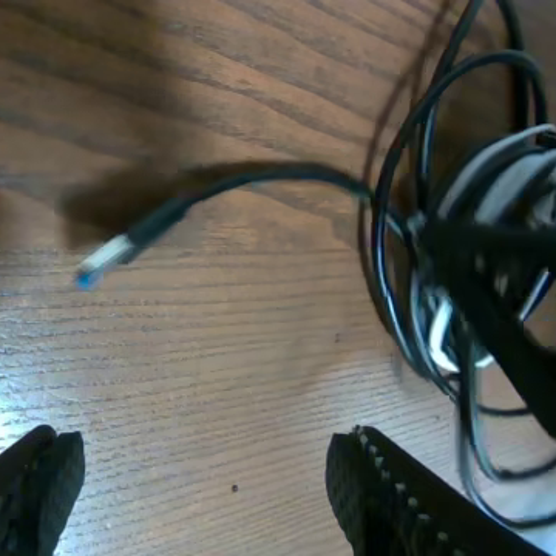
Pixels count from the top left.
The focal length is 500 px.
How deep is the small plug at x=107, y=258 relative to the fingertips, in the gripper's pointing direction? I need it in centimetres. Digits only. 5.6
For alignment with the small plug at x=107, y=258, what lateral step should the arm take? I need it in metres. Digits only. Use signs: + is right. -0.027
